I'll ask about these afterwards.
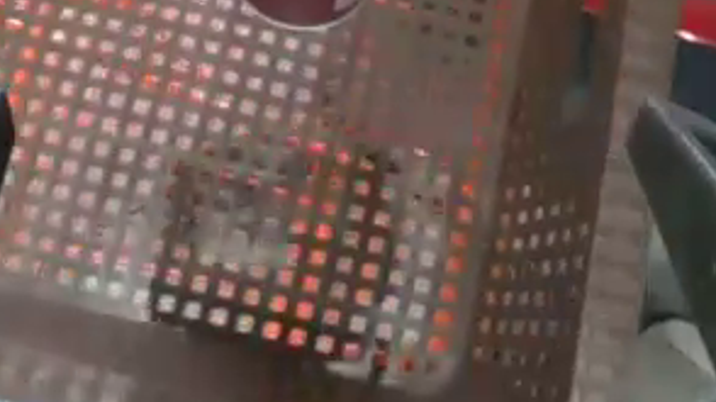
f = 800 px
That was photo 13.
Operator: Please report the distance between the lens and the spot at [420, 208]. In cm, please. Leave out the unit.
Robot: 33.5
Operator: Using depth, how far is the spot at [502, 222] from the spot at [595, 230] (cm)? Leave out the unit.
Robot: 6.5
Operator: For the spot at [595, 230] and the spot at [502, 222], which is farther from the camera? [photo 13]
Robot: spot at [502, 222]
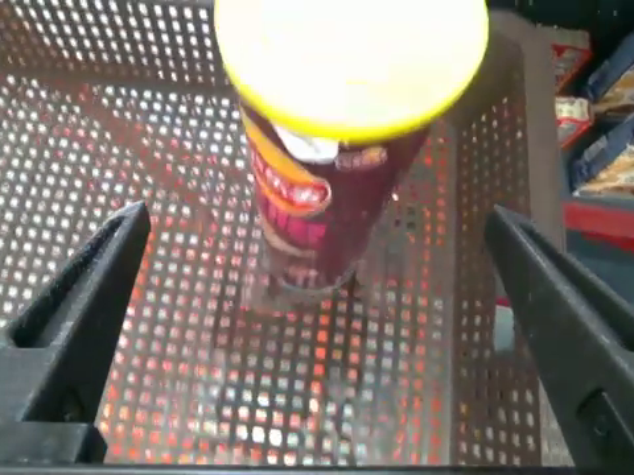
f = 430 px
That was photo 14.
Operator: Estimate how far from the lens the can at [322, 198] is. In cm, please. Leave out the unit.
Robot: 14.1
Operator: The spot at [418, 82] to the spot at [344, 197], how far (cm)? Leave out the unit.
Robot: 4.5
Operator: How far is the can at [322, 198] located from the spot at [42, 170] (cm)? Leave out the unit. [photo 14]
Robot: 27.0
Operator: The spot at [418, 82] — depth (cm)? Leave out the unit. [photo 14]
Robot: 10.6
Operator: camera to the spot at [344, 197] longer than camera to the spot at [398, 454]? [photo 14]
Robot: No.
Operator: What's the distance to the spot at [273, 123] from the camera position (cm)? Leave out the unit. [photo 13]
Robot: 33.3
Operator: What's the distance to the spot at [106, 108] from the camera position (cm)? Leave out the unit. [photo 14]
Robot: 33.0
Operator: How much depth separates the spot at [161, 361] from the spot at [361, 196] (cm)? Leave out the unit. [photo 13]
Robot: 5.7
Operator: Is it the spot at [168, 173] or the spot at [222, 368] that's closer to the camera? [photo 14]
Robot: spot at [222, 368]
